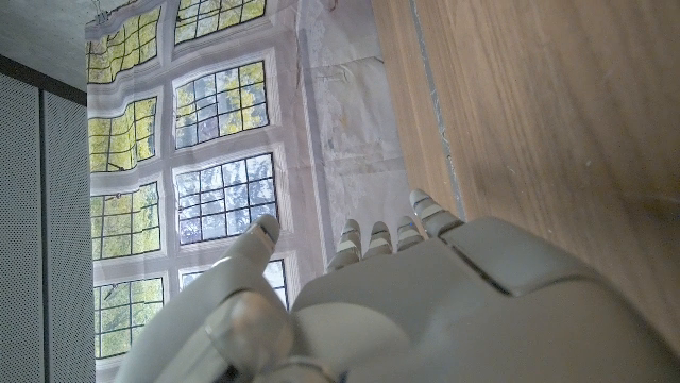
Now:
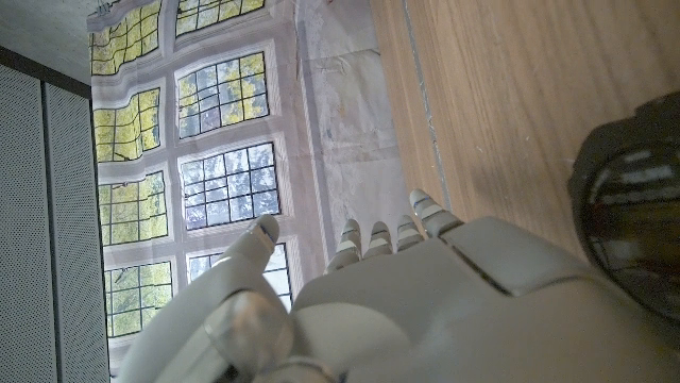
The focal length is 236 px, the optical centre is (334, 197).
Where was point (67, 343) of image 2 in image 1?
[56, 359]
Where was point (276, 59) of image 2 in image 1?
[277, 67]
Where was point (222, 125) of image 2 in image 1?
[220, 135]
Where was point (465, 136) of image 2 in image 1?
[491, 153]
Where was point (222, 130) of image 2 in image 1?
[220, 140]
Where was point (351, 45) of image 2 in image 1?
[353, 52]
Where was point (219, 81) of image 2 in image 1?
[218, 90]
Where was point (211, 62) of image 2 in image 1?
[211, 70]
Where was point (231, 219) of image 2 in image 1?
[227, 233]
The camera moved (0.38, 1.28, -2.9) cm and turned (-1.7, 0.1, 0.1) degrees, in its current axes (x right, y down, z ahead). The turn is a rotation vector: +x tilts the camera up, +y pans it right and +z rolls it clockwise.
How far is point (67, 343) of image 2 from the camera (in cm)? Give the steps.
Match in image 1: (56, 359)
Lens distortion: small, but non-square pixels can throw off triangulation
Depth ≈ 107.5 cm
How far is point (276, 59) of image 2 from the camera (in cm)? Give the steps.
Match in image 1: (277, 67)
Lens distortion: small, but non-square pixels can throw off triangulation
Depth ≈ 62.6 cm
